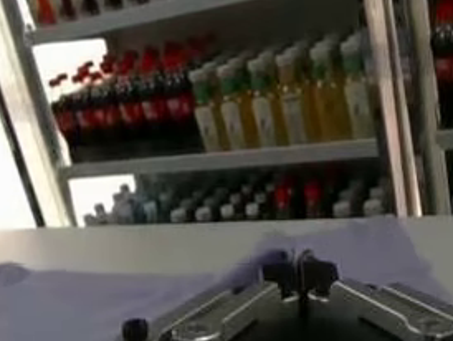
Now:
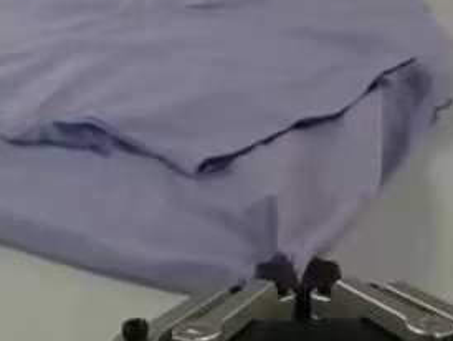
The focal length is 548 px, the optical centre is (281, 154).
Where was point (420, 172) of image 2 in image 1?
out of view
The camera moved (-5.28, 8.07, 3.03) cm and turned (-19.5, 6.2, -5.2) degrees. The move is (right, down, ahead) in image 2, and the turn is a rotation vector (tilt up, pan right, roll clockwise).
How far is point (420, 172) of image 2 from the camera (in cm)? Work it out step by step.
In image 1: out of view, so can't triangulate
Depth ≈ 28.8 cm
